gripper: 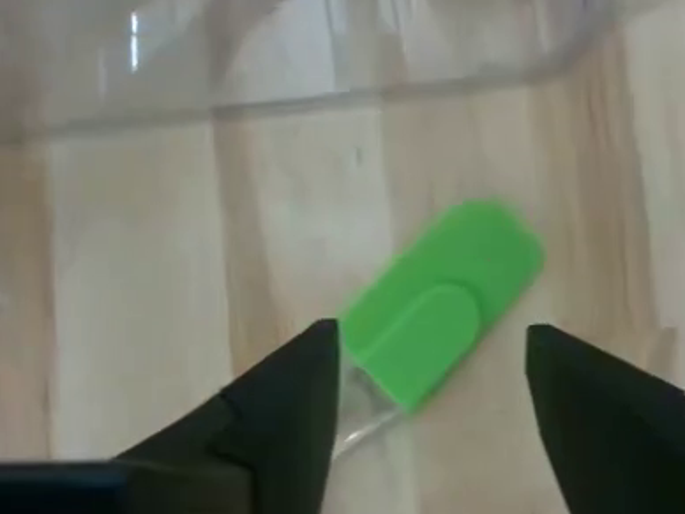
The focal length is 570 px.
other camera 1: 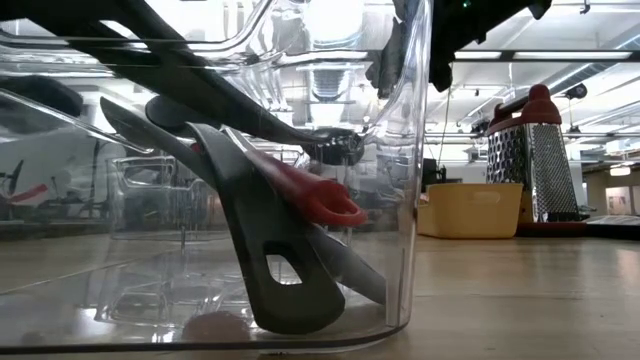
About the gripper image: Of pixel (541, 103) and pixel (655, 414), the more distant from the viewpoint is pixel (541, 103).
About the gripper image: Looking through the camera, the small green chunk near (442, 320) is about 16.3 centimetres away.
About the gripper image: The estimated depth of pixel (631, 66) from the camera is 17.5 centimetres.
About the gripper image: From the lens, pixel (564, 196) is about 17.1 centimetres away.
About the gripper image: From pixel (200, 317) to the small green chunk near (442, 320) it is 6.7 centimetres.
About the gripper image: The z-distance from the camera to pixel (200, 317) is 16.0 centimetres.
